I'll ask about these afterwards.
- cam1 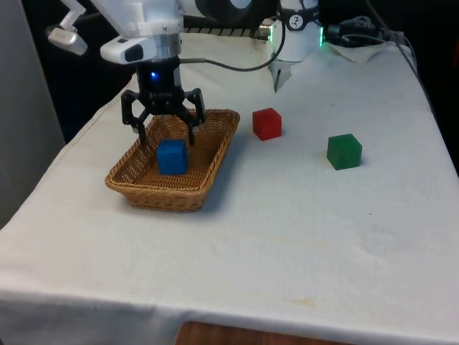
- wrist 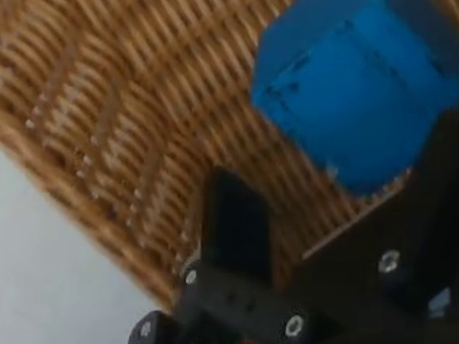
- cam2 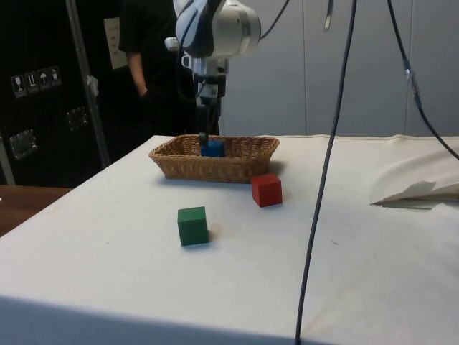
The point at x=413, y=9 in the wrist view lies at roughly 25.6 cm from the camera.
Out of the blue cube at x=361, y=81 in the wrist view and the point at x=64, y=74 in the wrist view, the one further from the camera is the point at x=64, y=74 in the wrist view.
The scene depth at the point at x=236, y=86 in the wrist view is 32.0 cm.
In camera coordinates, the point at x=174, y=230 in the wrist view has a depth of 32.0 cm.
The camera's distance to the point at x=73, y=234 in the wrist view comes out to 38.9 cm.
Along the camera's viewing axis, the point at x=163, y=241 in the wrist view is 31.4 cm out.
